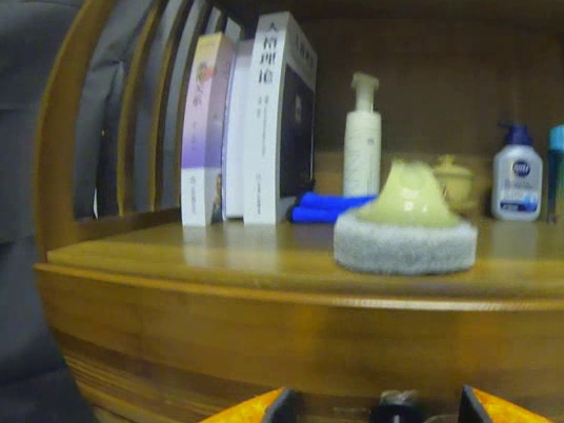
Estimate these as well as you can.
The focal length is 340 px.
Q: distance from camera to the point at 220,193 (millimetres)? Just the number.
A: 378
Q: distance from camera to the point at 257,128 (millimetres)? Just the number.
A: 344
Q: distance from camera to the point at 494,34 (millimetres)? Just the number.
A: 404
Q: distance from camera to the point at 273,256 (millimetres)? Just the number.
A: 194
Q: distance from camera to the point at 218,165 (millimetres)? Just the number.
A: 368
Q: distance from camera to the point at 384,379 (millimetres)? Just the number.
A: 123
